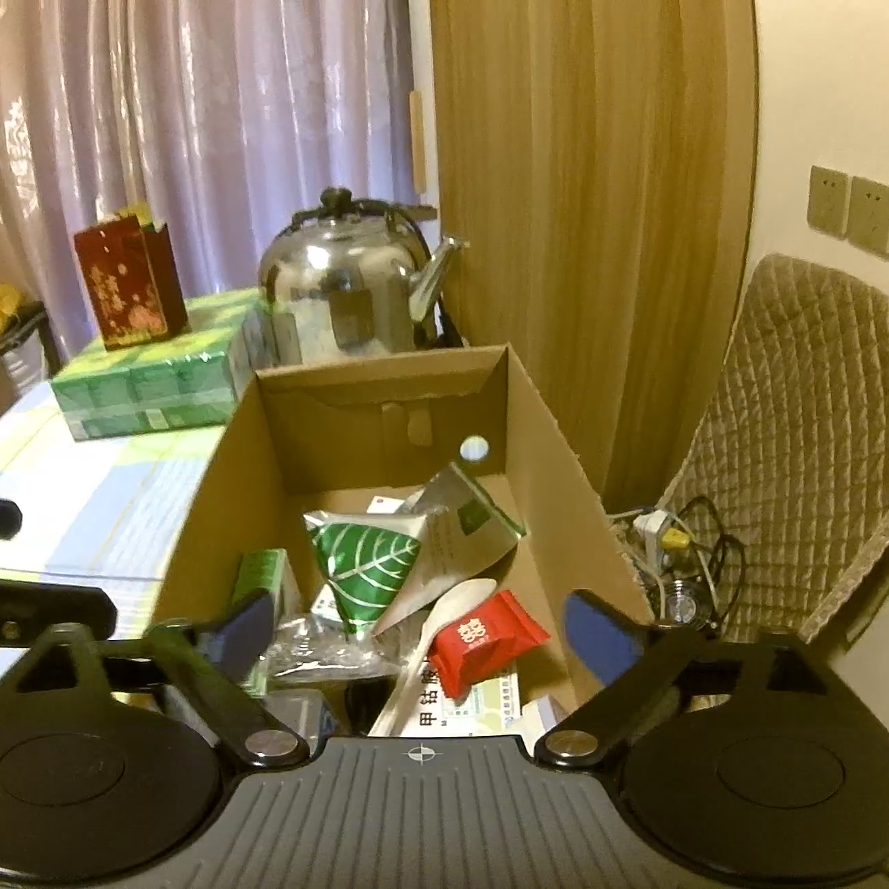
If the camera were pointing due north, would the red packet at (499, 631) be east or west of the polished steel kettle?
East

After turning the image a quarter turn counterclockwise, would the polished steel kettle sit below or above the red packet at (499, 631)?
Below

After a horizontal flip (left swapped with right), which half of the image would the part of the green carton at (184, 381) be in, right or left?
Right

